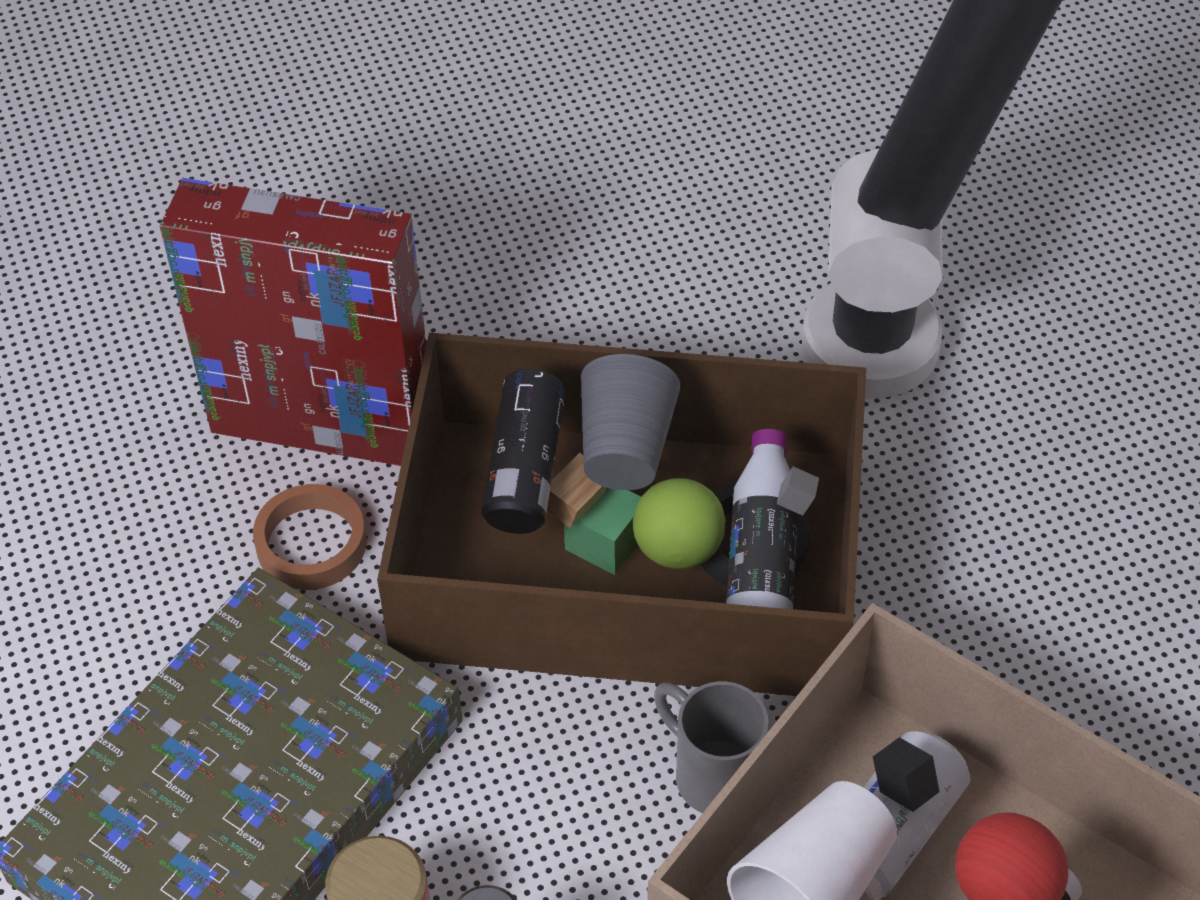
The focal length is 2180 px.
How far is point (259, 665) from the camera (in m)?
1.769
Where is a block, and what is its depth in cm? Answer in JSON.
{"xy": [797, 490], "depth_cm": 179.6}
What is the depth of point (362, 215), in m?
1.767
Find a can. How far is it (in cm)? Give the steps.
Position in the image: (523, 451)
Opposite edges: (510, 532), (537, 369)
Size in pixels = √((537 - 510)² + (532 - 369)²) = 165 px
Actual size ≈ 14.1 cm
Distance = focal length × actual size / size in pixels = 2180 × 14.1 / 165 = 186.3 cm
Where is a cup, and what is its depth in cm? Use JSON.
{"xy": [819, 850], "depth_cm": 156.2}
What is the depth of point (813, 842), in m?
1.566
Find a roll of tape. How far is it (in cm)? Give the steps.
Position in the image: (299, 503)
Opposite edges: (255, 547), (363, 526)
Size in pixels = √((363 - 255)² + (547 - 526)²) = 110 px
Actual size ≈ 9.4 cm
Distance = focal length × actual size / size in pixels = 2180 × 9.4 / 110 = 186.3 cm
